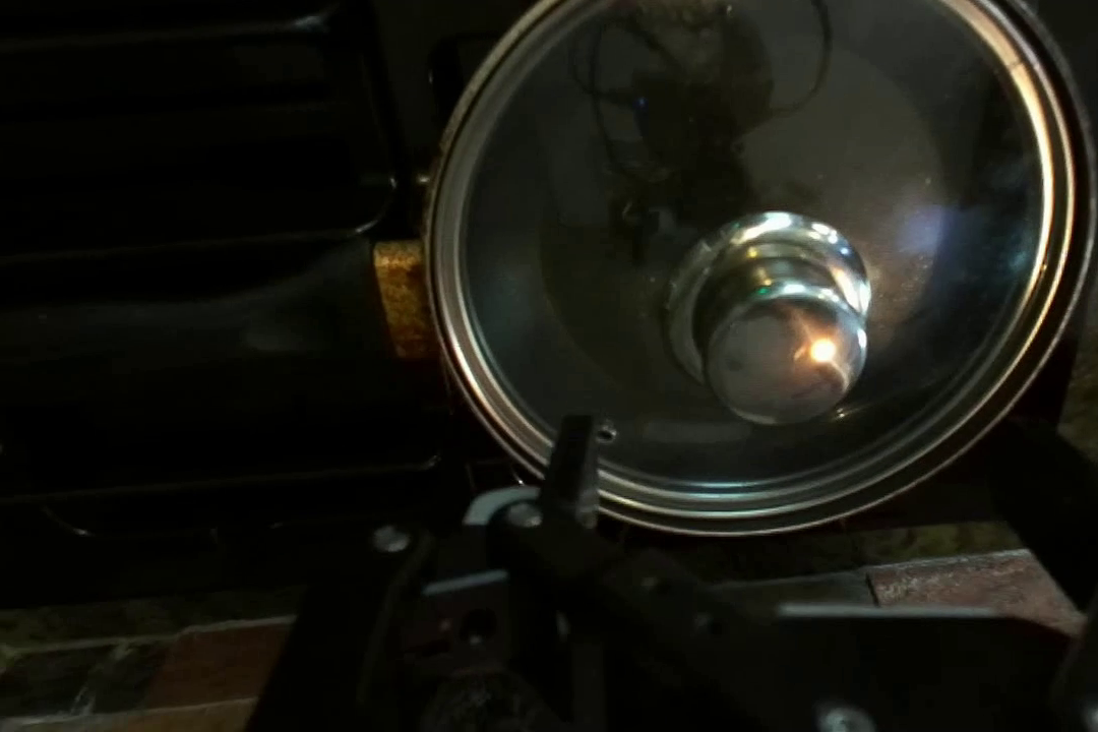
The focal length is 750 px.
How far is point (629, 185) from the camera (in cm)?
22.5
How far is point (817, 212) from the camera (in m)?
0.231
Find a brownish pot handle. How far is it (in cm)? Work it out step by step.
Location: (401, 299)
Edges: (395, 240), (414, 359)
Apparent size = √((414 - 395)² + (359 - 240)²) = 121 px
Physical size ≈ 3.8 cm
Depth = focal length × physical size / apparent size = 750 × 3.8 / 121 = 23.6 cm
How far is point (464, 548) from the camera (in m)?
0.114
